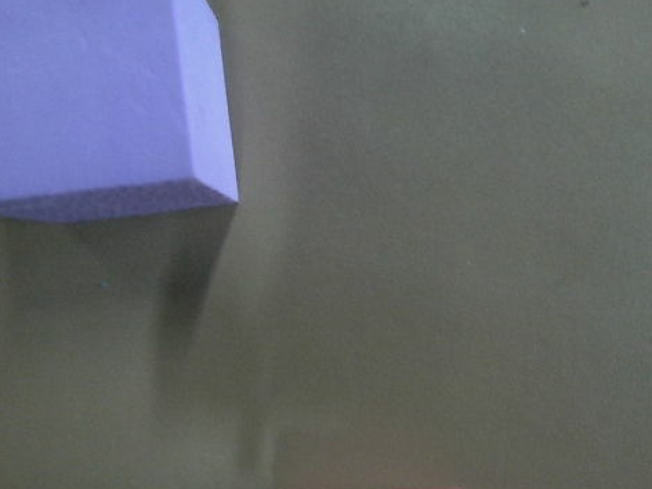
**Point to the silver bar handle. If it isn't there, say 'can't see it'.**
can't see it

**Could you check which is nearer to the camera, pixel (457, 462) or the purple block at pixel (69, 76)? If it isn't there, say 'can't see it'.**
The nearer one is the purple block at pixel (69, 76).

